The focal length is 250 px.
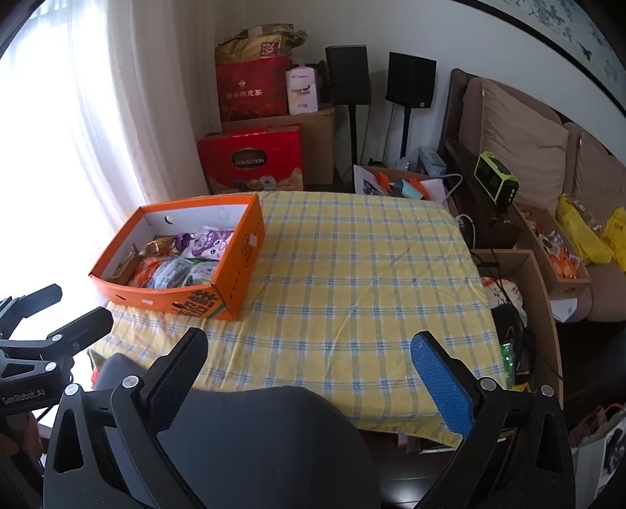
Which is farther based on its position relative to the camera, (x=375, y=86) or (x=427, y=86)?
(x=375, y=86)

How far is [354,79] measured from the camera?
0.670 m

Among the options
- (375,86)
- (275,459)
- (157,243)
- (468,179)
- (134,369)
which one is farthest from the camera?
(375,86)

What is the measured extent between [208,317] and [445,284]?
320mm

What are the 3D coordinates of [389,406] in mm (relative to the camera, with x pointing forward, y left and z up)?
(201, -76, -150)

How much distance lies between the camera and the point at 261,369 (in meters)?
0.239

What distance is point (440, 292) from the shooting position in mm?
301

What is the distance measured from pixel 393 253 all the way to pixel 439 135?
3.203ft

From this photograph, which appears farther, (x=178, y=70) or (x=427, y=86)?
(x=427, y=86)

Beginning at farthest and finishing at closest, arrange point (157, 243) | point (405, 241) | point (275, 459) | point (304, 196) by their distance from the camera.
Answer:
point (304, 196), point (405, 241), point (157, 243), point (275, 459)

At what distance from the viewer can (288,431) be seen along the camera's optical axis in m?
0.158

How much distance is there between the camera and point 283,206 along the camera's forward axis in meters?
0.453

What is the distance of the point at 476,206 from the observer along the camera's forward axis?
57.2cm

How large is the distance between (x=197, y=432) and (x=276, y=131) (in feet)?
2.307

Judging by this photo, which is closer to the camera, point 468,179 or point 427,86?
point 468,179

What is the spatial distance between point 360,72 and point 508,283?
2.533 ft

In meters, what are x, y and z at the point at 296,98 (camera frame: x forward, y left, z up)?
(0.678, 0.051, 0.504)

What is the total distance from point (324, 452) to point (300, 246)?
28.7cm

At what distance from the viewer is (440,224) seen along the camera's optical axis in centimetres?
40.4

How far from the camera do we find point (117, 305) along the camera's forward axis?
30.3cm

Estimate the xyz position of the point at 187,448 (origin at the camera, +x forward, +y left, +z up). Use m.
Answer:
(0.144, 0.110, -0.170)

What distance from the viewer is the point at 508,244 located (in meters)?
0.464

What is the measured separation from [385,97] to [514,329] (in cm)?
93.7
